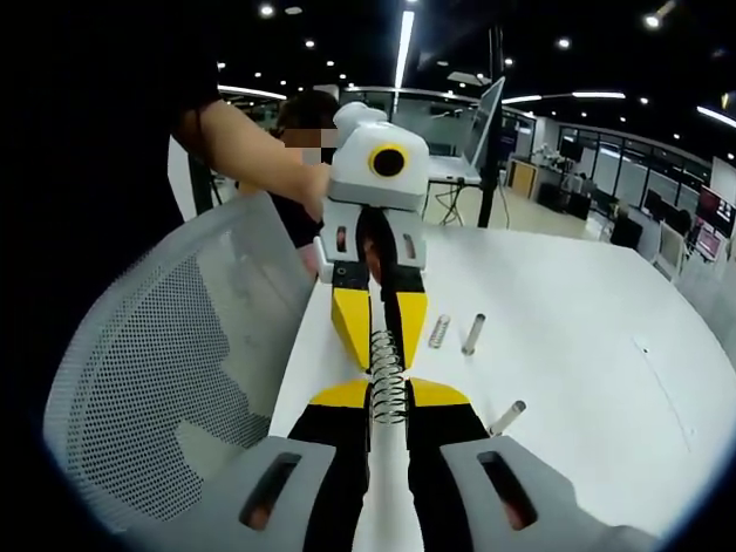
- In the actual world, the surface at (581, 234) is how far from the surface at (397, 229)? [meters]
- 4.28 m
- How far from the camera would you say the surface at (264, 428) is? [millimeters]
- 221 mm
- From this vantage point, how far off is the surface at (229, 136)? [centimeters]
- 25 cm
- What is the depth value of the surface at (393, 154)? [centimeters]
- 15 cm
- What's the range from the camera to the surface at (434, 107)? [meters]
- 4.43 m
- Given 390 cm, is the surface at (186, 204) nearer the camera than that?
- yep
